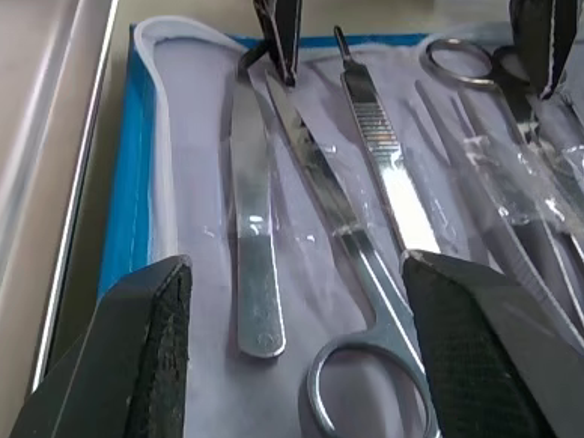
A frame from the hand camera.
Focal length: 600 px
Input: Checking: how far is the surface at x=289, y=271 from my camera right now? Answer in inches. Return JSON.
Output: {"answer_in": 5.5}
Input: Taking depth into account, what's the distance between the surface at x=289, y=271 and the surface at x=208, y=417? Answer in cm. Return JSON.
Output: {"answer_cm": 3.9}
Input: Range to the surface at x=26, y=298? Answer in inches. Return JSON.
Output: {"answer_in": 4.9}
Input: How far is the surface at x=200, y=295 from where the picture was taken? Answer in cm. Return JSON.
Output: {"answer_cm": 13.3}
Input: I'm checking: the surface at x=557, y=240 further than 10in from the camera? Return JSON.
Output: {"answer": false}
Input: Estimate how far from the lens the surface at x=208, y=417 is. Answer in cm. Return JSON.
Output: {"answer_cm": 11.5}
